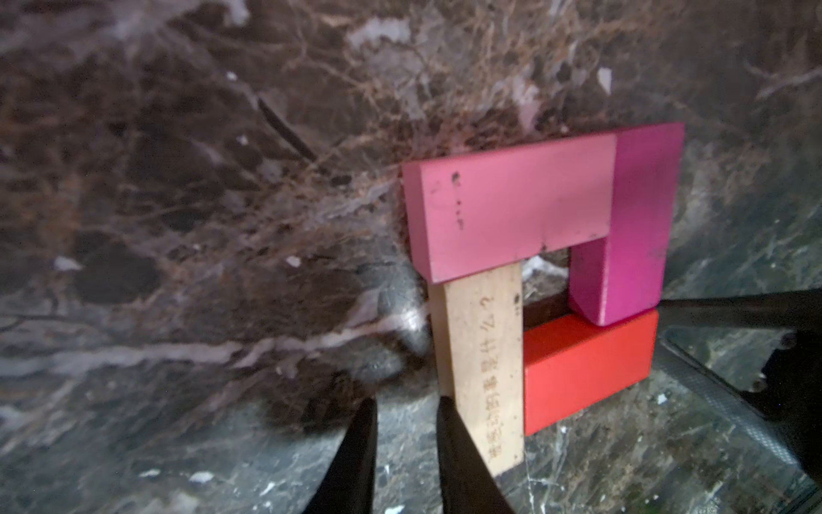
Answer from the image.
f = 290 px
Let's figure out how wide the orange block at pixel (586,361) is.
3.3cm
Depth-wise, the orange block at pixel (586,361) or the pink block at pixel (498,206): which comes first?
the pink block
